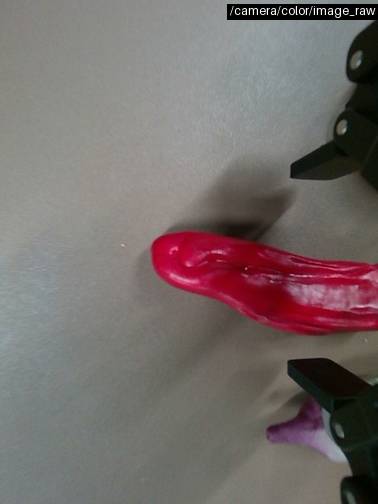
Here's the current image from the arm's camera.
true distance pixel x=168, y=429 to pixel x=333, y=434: 8.9 centimeters
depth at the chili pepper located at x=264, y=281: 13.0 centimeters
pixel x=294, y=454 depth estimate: 17.5 centimeters
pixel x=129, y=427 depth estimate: 15.7 centimeters
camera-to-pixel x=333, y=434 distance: 10.5 centimeters
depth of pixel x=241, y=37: 15.0 centimeters
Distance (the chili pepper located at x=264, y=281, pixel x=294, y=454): 11.8 centimeters
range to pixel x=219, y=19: 14.7 centimeters
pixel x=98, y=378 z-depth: 15.3 centimeters
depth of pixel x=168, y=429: 16.1 centimeters
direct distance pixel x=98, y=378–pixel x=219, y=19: 18.7 centimeters
